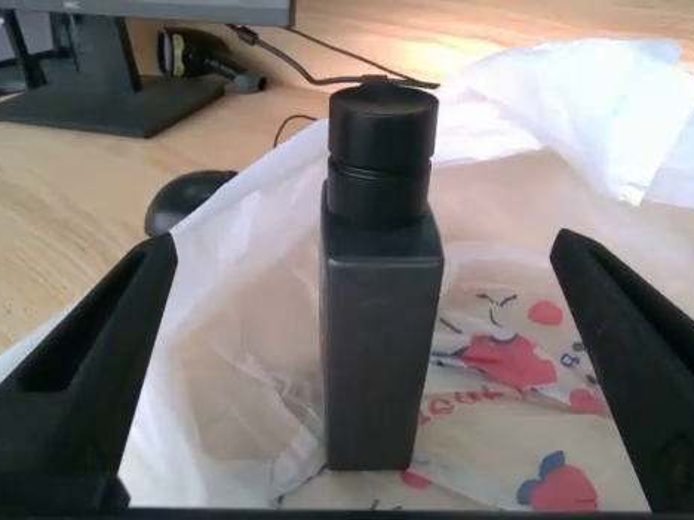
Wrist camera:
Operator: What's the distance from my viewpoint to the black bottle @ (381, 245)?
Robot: 14.0 centimetres.
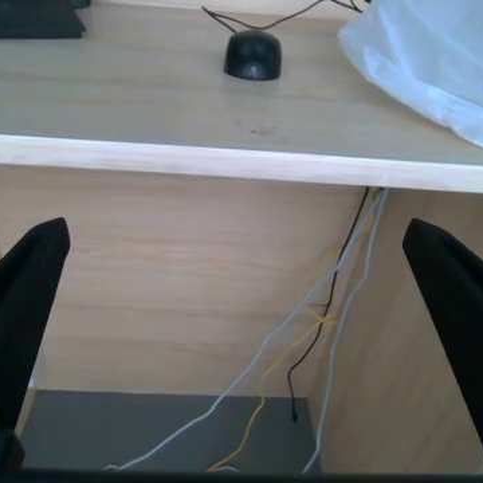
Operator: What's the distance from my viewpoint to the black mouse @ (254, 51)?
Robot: 38.1 centimetres.
